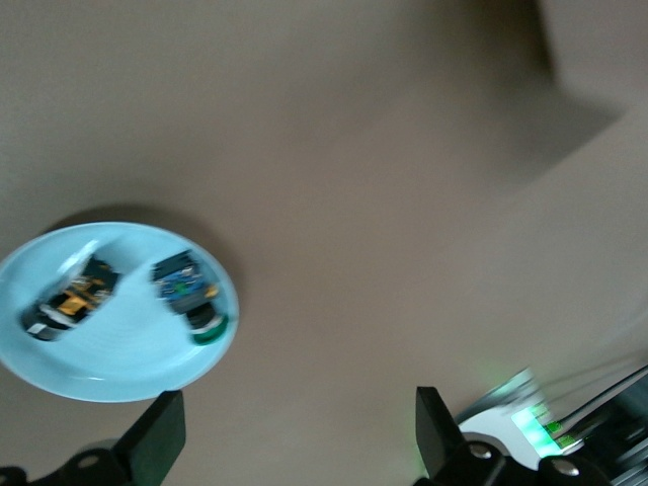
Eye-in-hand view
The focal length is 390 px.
Prompt: The blue plate at pixel (133,355) closer than 7 inches to the lens? Write 1 for yes and 0 for no.
Response: 0

Prompt: Work out how far the orange switch at pixel (69,300) is from the camera's viewpoint. In inches, please.
Response: About 11.4 inches.

Prompt: How far is the orange switch at pixel (69,300) from the blue plate at pixel (133,355) in inches?
Response: About 4.0 inches.

Prompt: For the spot at pixel (116,446) and the spot at pixel (147,166), which is farther from the camera?
Response: The spot at pixel (147,166).

Prompt: What's the straight distance from the spot at pixel (245,173) over to the spot at pixel (542,107) in inches?
Response: About 11.3 inches.

